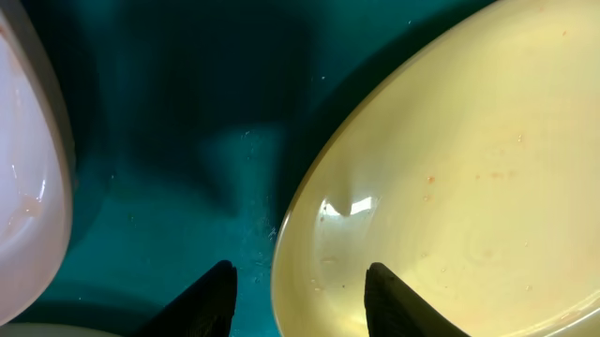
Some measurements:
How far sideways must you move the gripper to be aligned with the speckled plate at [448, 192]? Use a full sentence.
Relative to the jaws, the side-to-side position of the speckled plate at [448, 192] is 56 mm to the right.
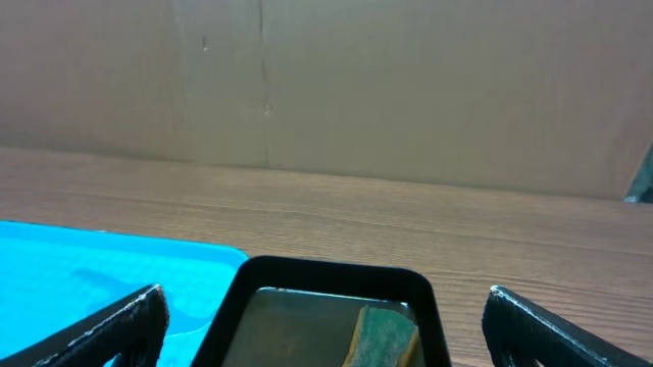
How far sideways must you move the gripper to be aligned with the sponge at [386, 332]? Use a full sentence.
Relative to the jaws, the side-to-side position of the sponge at [386, 332] is 51 mm to the right.
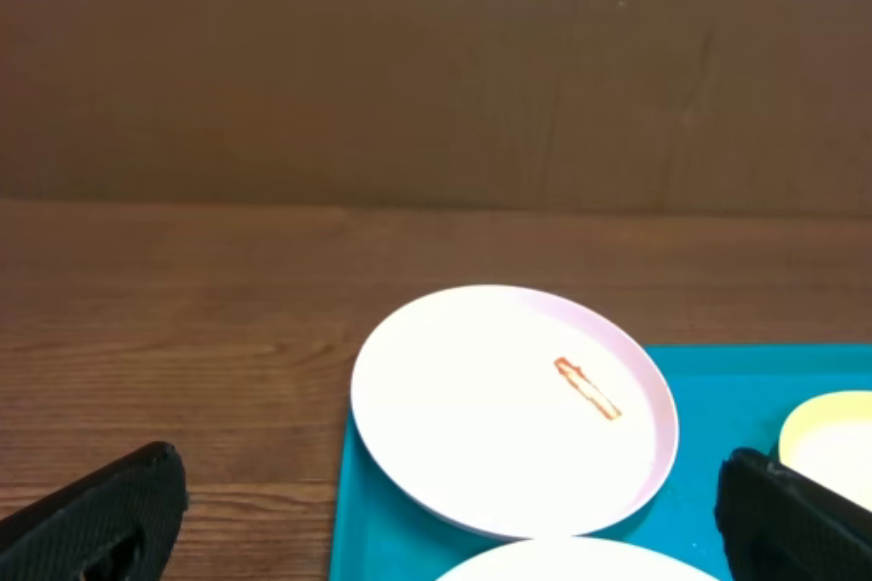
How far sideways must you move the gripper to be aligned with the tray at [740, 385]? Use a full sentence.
Relative to the jaws, the side-to-side position of the tray at [740, 385] is 196 mm to the right.
